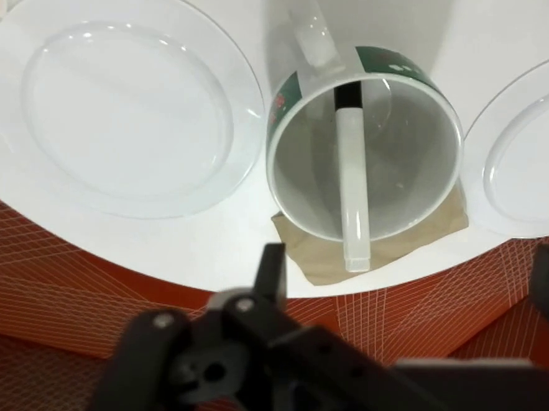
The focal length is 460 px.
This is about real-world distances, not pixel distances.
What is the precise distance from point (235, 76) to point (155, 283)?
565mm

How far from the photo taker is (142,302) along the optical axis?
2.737 ft

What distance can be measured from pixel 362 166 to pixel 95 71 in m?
0.186

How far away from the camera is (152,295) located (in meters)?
0.827

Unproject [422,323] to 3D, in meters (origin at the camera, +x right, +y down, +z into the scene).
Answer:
(0.317, 0.254, 0.947)

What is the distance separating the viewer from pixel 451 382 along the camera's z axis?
0.087 meters

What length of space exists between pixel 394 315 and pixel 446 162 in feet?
2.313

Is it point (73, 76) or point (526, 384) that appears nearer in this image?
point (526, 384)

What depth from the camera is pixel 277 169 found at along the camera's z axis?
0.879 ft

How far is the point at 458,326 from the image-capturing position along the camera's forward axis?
96.2 cm

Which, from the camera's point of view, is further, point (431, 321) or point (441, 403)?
point (431, 321)

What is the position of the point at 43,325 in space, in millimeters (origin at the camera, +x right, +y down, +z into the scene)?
(-407, 213, 858)

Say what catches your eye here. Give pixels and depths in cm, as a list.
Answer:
- white pen (353, 182): 26.4 cm

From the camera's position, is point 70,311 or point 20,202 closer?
point 20,202

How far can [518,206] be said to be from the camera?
1.318ft

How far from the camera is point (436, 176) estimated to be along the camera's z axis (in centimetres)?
29.2

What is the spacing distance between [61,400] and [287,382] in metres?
0.905

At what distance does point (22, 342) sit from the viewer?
87.8 centimetres
